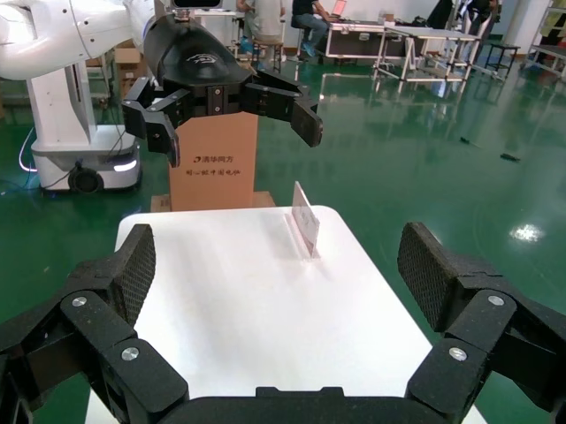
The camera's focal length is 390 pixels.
Less than 400 centimetres from the camera: is that where the tall brown printed carton at column 212, row 164 is? Answer yes or no.
yes
How far apart, point to point, are the tall brown printed carton at column 212, row 164 and the small upright card stand at column 303, row 217? Reply in plain English.
Close to 104.1 centimetres.
The spot at column 43, row 94 or the spot at column 224, row 246, which one's closer? Reply in plain English.
The spot at column 224, row 246 is closer to the camera.
In this picture, how far from the camera is the small upright card stand at column 303, row 217? Reply in plain English.
I'd estimate 92.0 centimetres.
